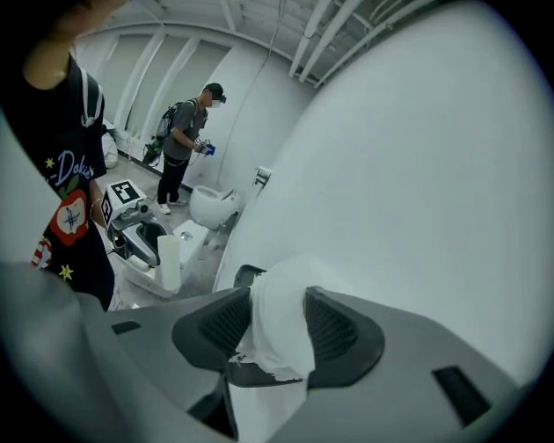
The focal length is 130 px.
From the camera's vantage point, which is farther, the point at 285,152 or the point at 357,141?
the point at 285,152

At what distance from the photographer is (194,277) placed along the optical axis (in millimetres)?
1139

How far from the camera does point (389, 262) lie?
0.108 meters

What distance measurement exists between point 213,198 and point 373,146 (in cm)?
172.0

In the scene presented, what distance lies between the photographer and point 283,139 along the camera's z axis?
1.713 meters

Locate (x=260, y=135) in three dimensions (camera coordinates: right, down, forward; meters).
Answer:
(-0.229, -1.202, 1.664)

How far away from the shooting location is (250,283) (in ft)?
0.647

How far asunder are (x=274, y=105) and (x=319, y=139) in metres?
1.674

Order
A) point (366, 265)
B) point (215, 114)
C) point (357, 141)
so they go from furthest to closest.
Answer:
point (215, 114) → point (357, 141) → point (366, 265)

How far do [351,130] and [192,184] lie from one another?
7.651ft

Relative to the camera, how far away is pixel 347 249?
0.164 m

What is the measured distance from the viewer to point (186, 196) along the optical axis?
1.941m

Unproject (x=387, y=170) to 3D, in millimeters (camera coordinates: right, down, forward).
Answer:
(157, -72, 149)

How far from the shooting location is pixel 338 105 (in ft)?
1.467

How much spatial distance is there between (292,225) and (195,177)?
7.136 ft

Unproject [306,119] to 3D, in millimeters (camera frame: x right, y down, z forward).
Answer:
(259, -899, 991)

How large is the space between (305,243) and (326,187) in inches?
5.09

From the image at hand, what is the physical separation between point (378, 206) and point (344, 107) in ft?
1.610

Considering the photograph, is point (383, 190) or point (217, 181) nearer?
point (383, 190)

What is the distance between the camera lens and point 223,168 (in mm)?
1831

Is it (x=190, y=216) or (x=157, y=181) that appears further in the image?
(x=157, y=181)

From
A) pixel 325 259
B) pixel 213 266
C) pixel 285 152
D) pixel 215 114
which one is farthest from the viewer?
pixel 215 114

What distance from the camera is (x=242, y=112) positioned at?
4.915 ft
